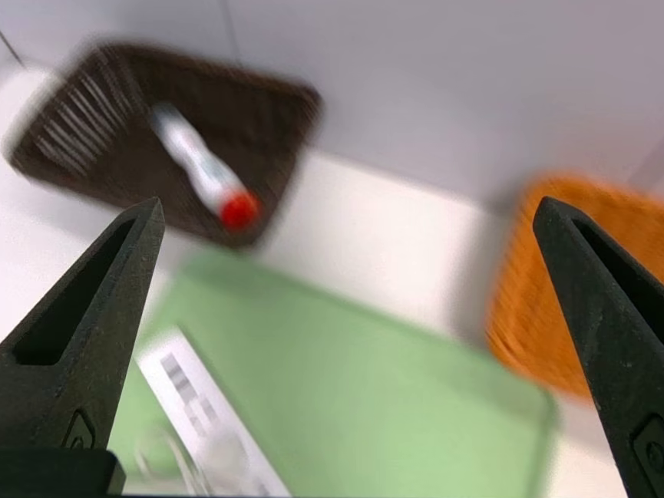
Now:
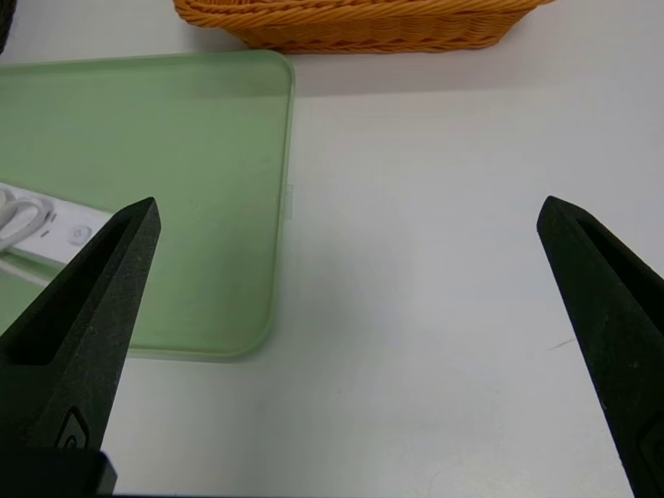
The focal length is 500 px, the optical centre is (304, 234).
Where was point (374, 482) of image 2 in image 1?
out of view
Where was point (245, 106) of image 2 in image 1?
[493, 420]
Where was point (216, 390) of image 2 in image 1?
out of view
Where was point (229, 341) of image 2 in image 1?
out of view
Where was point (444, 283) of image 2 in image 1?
out of view
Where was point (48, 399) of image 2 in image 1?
on the gripper
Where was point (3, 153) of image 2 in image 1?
[244, 358]
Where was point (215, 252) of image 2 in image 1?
out of view
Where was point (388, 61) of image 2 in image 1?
hidden
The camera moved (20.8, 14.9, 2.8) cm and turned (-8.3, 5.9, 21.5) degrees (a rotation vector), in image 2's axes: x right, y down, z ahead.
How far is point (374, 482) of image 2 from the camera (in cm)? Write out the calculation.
In image 1: out of view, so can't triangulate
Estimated depth ≈ 32.0 cm
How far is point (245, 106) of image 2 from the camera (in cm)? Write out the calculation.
In image 1: (493, 420)
Lens distortion: small
With the camera's turn undone = (493, 420) rotated by (8.3, -5.9, -21.5) degrees = (470, 271)
Shift in x = 470 - 245 = 225 px
Pixels from centre = 470 - 304 = 166 px
Depth = (focal length × move right - pixels from centre × move ahead) / shift = (500 × 20.8 - 166 × 2.8) / 225 = (10400 - 464.8) / 225 = 9935.2 / 225 = 44.2 cm
